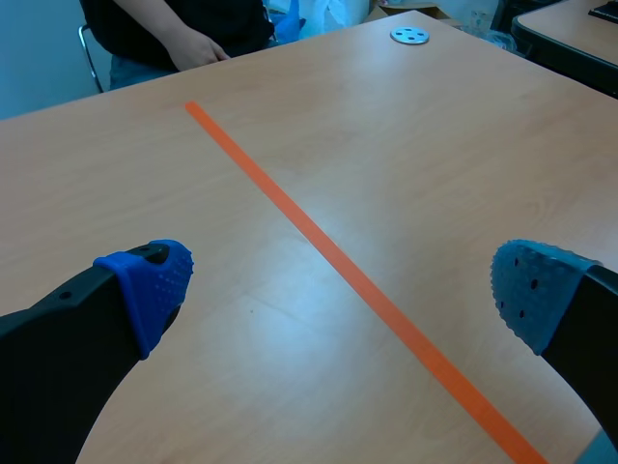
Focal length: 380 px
The spot at <510, 387> lies at roughly 30 cm from the camera.
Depth comparison of the spot at <40, 438> and the spot at <208, 131>: the farther is the spot at <208, 131>.
From the lens, the spot at <170, 378> is about 30 cm away.
The scene depth at the spot at <579, 449> is 28 cm.
The camera sees the spot at <314, 226> at a depth of 40 cm.
The picture puts the spot at <108, 327> at a depth of 8 cm.
